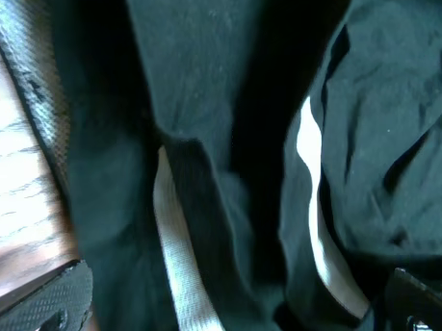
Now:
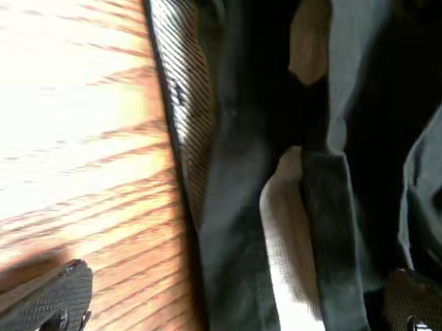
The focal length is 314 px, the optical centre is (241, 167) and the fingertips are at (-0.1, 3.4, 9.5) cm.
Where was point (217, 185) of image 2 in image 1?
[80, 192]
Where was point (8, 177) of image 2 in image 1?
out of view
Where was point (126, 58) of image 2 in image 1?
out of view
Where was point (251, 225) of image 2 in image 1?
[144, 232]
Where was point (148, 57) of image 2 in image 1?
out of view
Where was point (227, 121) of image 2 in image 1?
[81, 115]
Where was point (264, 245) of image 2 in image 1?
[161, 256]
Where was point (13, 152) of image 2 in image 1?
out of view
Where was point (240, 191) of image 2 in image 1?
[117, 195]
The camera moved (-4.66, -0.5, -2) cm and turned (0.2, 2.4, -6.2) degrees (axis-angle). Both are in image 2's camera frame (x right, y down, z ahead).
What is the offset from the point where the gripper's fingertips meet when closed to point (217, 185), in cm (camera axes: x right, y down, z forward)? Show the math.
Match in image 1: (80, 192)
Lens distortion: small
With the camera's turn undone = (80, 192) rotated by (-0.2, -2.4, 6.2) degrees = (61, 175)
Disparity in x = 61 - 217 = -156 px
Pixels from centre = 61 - 241 = -180 px
Depth = (focal length * move right - pixels from centre * move ahead) / disparity = (314 * (-4.66) - (-180) * (-2)) / (-156) = (-1463.24 - 360) / (-156) = -1823.24 / (-156) = 11.7 cm
Right of the camera = (x - centre x) * depth / focal length = (217 - 241) * 11.7 / 314 = -0.9 cm
Down from the camera = (y - centre y) * depth / focal length = (185 - 167) * 11.7 / 314 = 0.7 cm
From the fingertips = (right, down, depth) - fingertips = (-0.9, 0.7, 11.7) - (-0.1, 3.4, 9.5) = (-0.8, -2.7, 2.2) cm
Would closing now pinch that exact spot? no
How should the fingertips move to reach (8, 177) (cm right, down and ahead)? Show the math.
Match in image 1: out of view, so can't triangulate
Depth by eye: about 8.8 cm
Right of the camera = (x - centre x) * depth / focal length = (8 - 241) * 8.8 / 314 = -6.5 cm
Down from the camera = (y - centre y) * depth / focal length = (177 - 167) * 8.8 / 314 = 0.3 cm
From the fingertips = (right, down, depth) - fingertips = (-6.5, 0.3, 8.8) - (-0.1, 3.4, 9.5) = (-6.4, -3.1, -0.7) cm
Would closing now pinch that exact spot? no
